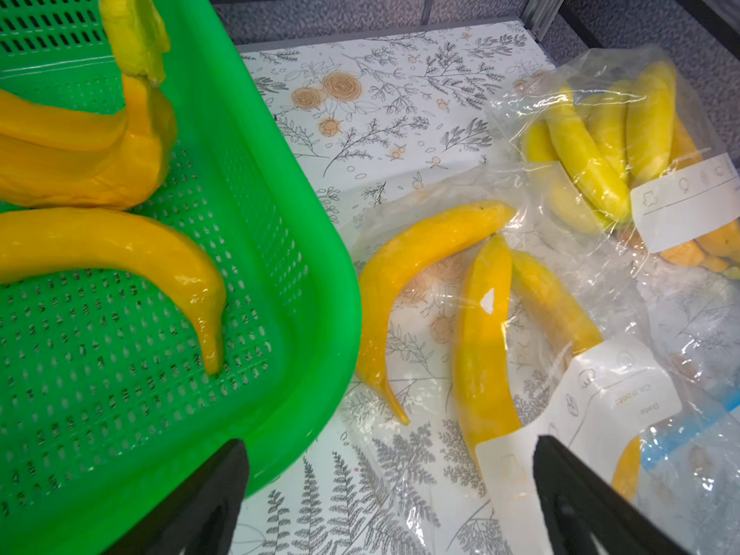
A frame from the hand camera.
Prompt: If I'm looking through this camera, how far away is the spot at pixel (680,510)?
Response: approx. 21.1cm

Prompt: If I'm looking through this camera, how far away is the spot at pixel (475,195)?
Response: approx. 29.1cm

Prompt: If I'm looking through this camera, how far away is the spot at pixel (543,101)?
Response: approx. 27.0cm

